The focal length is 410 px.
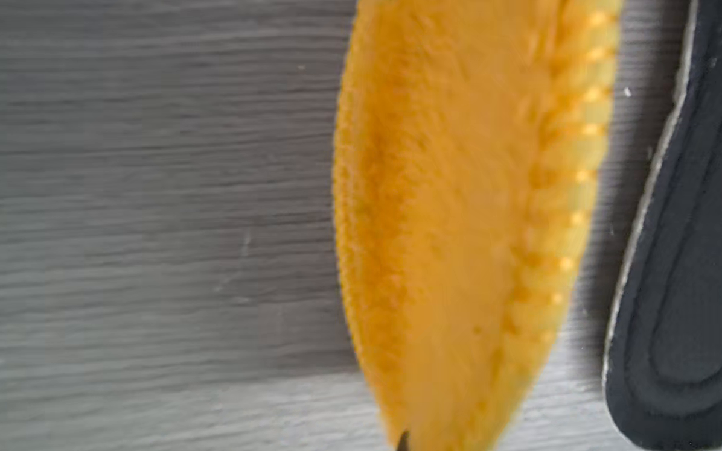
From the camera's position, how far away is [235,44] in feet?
0.311

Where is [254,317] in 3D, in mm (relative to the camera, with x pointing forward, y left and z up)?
(114, 27, -23)

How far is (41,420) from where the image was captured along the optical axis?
0.409ft

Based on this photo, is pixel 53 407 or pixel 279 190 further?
pixel 53 407

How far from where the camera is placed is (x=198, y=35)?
95 millimetres

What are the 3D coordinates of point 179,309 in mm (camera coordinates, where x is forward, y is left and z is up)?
(114, 46, -20)

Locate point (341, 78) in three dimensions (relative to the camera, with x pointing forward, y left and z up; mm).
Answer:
(94, 4, 31)

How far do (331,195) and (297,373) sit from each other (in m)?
0.050

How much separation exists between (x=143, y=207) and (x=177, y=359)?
40mm

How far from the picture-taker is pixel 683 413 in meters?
0.109

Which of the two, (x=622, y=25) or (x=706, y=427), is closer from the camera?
(x=622, y=25)

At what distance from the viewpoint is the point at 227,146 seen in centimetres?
10.1

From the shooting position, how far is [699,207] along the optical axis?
9.2 centimetres

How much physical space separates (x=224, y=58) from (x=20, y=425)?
0.110 metres

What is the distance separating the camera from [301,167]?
0.332 feet

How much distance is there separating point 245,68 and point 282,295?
0.053 m

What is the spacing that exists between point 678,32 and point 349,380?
4.75 inches

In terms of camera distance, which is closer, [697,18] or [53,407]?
[697,18]

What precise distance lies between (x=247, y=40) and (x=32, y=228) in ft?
0.219

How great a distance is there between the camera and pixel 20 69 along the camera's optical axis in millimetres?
98

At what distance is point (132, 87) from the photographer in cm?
9.8
